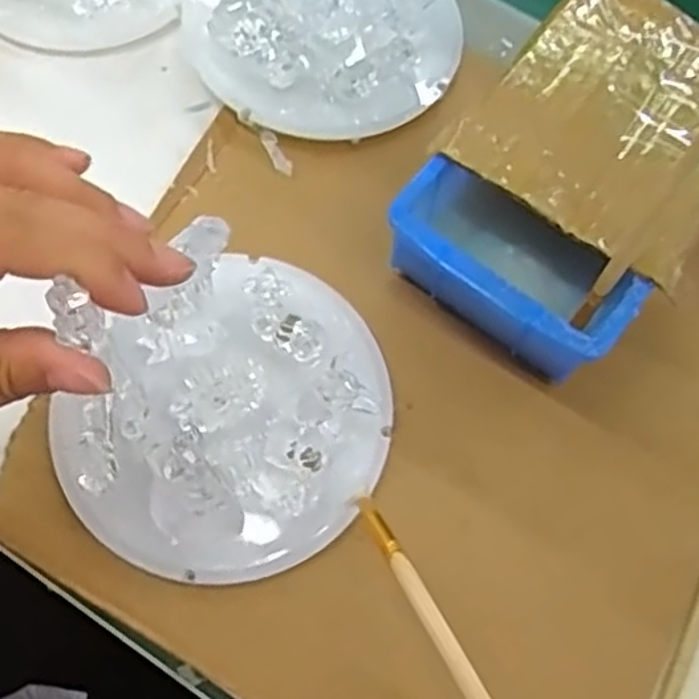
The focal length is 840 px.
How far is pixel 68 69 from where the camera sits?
39.3 centimetres

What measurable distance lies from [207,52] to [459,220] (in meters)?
0.139

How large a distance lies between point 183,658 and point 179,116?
9.24 inches

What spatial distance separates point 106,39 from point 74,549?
0.783ft

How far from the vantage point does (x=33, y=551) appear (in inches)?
12.54

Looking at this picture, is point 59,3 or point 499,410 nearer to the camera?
point 499,410

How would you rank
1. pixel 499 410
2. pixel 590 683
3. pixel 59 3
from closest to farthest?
pixel 590 683
pixel 499 410
pixel 59 3

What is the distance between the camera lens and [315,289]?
1.125ft

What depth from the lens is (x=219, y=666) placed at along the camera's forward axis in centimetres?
31.0

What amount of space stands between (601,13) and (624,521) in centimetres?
20.7

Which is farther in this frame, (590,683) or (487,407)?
(487,407)

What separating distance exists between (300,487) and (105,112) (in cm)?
19.7

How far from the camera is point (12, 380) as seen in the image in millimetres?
219

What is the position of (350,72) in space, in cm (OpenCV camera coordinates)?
(0.1, -12.7, 38.1)

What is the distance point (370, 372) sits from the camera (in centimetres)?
34.0

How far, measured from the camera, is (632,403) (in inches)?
13.56

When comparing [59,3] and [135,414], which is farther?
[59,3]

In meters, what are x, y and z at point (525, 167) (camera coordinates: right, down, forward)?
(0.068, -0.070, 0.320)

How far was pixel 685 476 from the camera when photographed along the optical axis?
0.335m

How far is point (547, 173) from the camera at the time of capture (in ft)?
1.050

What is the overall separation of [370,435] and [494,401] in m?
0.054

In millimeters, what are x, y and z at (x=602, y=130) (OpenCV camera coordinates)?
(99, -85, 325)

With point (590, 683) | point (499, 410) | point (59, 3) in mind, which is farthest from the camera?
point (59, 3)
